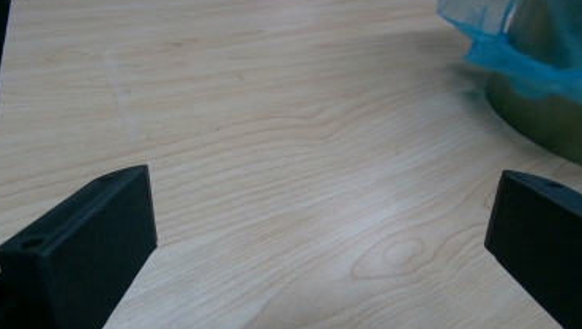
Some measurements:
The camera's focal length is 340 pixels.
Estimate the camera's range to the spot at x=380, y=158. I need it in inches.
8.9 inches

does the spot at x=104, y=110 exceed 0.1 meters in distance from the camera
yes

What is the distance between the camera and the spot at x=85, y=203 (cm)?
6.9 centimeters

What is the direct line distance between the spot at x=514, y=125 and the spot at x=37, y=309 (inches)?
11.9 inches

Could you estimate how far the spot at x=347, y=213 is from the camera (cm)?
18.9 centimeters

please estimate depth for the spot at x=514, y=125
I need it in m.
0.263 meters

